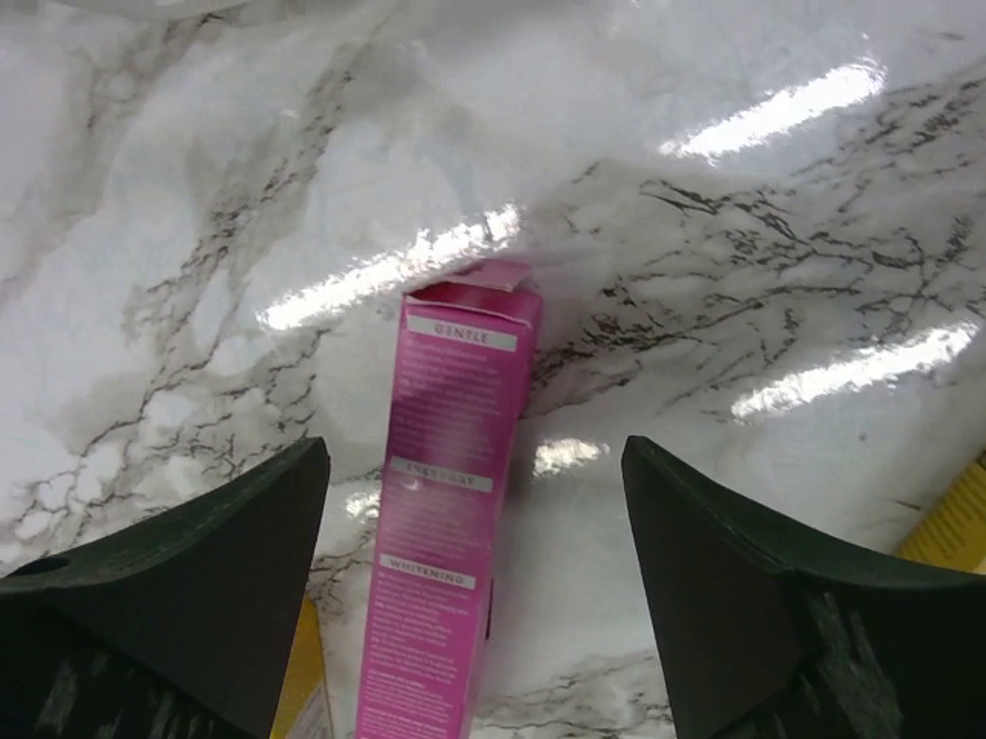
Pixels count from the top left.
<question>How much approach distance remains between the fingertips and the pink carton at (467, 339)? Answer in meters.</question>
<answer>0.018 meters</answer>
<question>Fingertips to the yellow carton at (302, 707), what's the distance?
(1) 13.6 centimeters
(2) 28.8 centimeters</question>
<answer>(1) 13.6 centimeters</answer>
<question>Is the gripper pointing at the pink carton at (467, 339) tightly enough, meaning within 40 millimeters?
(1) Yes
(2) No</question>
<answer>(1) Yes</answer>
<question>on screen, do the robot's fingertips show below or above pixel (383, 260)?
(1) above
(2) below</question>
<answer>(2) below</answer>
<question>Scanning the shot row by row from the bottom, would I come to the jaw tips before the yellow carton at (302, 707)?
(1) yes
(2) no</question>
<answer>(2) no</answer>
